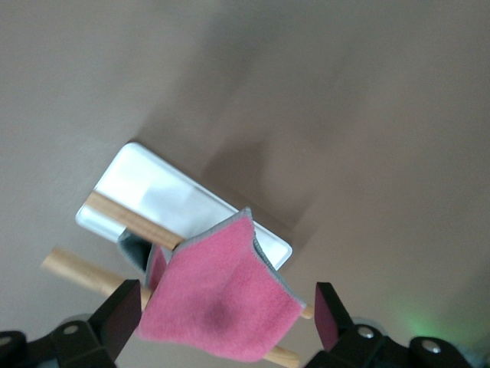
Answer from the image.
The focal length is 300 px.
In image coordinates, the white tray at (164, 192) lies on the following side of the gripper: left.
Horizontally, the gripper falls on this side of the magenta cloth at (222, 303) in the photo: right
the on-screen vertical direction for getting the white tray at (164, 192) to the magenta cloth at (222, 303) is down
